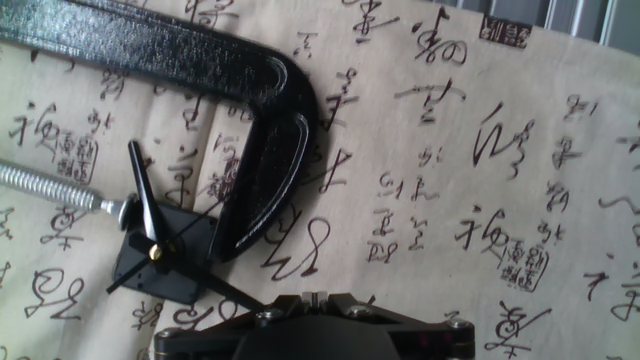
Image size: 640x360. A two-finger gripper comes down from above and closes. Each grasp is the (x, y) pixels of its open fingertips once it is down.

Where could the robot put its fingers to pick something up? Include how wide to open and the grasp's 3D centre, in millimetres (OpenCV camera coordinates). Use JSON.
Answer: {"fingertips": [[94, 229], [179, 294]], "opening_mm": 64, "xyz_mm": [-109, 50, 266]}

